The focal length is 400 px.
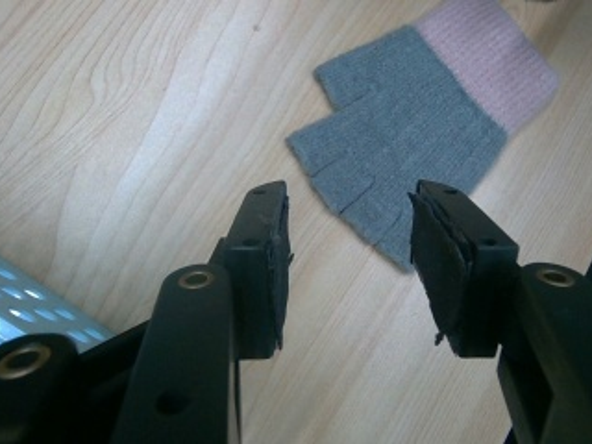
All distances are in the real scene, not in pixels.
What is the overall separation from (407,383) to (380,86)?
162mm

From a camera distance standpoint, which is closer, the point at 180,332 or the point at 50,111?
the point at 180,332

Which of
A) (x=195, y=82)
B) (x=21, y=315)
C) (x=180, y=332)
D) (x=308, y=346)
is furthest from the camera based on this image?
(x=195, y=82)

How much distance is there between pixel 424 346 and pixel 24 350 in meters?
0.182

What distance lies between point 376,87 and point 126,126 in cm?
13.6

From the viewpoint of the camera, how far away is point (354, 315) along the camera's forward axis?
204 millimetres

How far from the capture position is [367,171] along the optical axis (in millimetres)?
215

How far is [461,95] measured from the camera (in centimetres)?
23.0

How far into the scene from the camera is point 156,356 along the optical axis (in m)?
0.061

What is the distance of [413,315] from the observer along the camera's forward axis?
206mm

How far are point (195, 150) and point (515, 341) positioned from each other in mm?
179

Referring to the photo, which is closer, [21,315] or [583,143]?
[21,315]

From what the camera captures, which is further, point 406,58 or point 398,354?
point 406,58

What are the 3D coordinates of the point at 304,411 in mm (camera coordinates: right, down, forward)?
(4, 92, 195)

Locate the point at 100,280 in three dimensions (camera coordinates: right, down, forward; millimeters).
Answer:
(-93, 28, 200)

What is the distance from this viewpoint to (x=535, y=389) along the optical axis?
0.217 ft

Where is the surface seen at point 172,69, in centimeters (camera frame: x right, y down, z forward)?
(-6.6, -8.2, 22.1)

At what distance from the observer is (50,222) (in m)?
0.203

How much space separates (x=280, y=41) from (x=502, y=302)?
19.9 cm

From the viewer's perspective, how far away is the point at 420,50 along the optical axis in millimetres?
233

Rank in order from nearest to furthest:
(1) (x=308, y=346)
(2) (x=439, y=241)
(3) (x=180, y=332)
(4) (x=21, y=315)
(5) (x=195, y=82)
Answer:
(3) (x=180, y=332), (2) (x=439, y=241), (4) (x=21, y=315), (1) (x=308, y=346), (5) (x=195, y=82)

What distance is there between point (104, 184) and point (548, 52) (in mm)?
272

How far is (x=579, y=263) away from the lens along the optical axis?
8.56 inches
